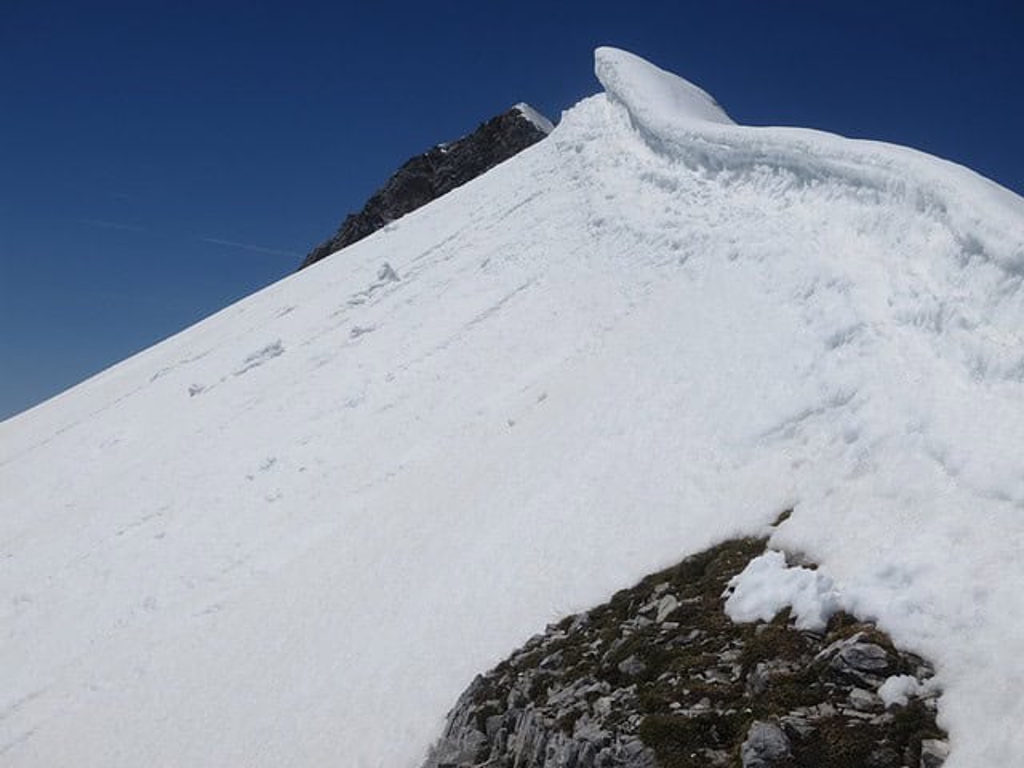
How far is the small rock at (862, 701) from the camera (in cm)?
790.2
